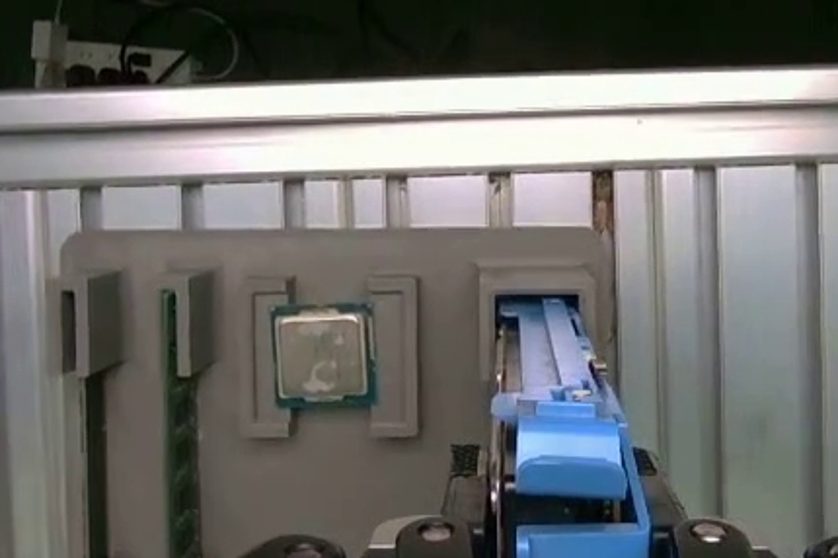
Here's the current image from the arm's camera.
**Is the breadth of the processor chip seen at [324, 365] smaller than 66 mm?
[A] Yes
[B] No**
A

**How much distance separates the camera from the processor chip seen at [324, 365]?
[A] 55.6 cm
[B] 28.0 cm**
B

